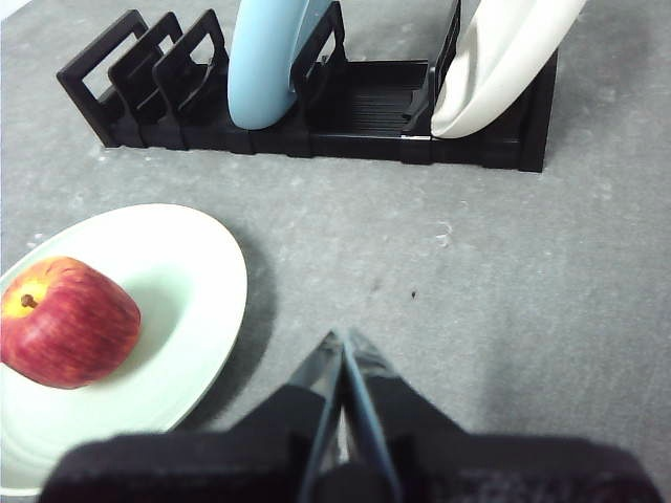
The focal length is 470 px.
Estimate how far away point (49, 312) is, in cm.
24.4
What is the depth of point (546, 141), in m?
0.350
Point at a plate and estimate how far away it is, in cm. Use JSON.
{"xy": [171, 256], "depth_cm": 34.9}
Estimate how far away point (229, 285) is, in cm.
30.3
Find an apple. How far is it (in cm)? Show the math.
Location: (70, 322)
Edge pixels: (8, 288), (120, 363)
Size in the image = √((120 − 8)² + (363 − 288)²) = 135 px
True size ≈ 7.3 cm
Depth = focal length × true size ÷ size in the image = 470 × 7.3 ÷ 135 = 25.4 cm
